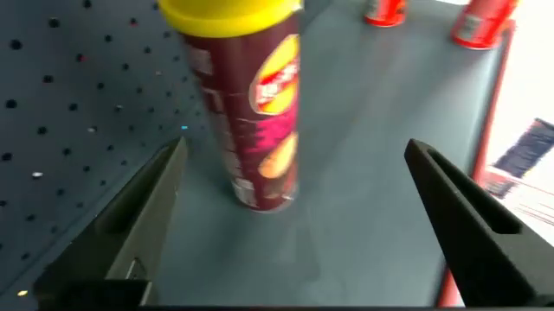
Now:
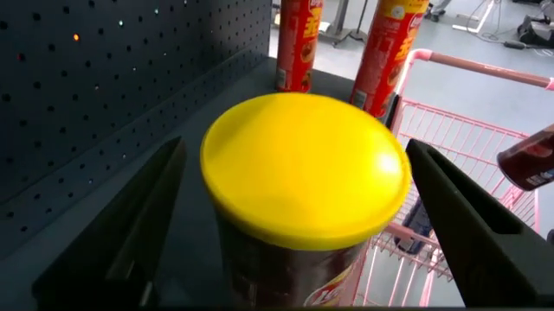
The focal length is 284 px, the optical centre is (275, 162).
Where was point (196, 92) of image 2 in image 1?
hidden
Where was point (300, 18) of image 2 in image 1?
out of view
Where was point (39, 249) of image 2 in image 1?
[179, 193]
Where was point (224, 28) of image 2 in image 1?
out of view
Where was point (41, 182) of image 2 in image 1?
[174, 134]
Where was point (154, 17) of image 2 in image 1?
out of view
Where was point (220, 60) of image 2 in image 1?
out of view
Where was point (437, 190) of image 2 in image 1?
on the gripper
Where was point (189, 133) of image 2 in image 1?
hidden
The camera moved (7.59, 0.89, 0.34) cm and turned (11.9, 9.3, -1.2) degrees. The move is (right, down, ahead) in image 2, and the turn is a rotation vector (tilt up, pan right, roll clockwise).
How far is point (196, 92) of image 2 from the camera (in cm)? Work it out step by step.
Same point in image 1: hidden, so can't triangulate
Depth: about 47.0 cm
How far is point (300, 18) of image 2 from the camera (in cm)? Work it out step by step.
Same point in image 1: out of view, so can't triangulate
Depth: about 41.6 cm
